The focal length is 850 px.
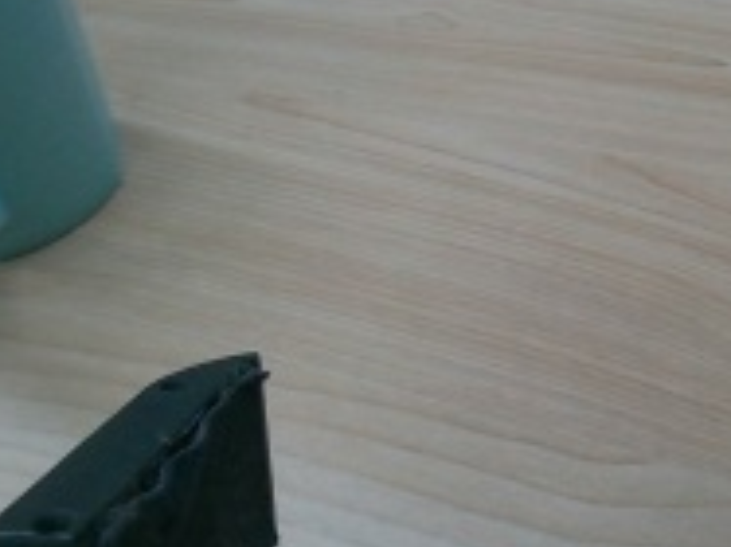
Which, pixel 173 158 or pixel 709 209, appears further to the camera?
pixel 173 158

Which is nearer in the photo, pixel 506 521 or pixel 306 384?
pixel 506 521

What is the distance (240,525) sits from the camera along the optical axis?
0.090 meters

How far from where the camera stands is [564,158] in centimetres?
24.4

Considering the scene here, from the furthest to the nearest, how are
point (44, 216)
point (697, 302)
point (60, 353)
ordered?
1. point (44, 216)
2. point (60, 353)
3. point (697, 302)

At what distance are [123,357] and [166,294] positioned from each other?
0.021m

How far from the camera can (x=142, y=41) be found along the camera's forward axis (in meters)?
0.318

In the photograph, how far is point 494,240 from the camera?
0.736 ft

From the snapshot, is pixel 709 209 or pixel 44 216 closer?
pixel 709 209

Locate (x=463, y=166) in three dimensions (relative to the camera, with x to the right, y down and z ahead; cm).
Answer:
(2.9, -3.1, 24.7)

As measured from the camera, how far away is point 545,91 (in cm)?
26.7

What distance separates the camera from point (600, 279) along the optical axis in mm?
209

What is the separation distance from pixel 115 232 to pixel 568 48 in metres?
0.152

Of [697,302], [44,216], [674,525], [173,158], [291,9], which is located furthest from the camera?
[291,9]

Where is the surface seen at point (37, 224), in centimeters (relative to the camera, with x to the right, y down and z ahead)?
(-8.3, -1.2, 24.1)

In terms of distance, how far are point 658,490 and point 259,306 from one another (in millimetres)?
108

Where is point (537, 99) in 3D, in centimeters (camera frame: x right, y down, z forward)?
(5.4, -5.4, 26.4)

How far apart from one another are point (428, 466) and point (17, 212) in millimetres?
126

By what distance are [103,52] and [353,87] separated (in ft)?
0.300

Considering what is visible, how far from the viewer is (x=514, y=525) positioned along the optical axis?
0.167 m

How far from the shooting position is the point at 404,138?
260 millimetres

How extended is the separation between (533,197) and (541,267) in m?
0.027

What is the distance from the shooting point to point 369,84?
282 millimetres
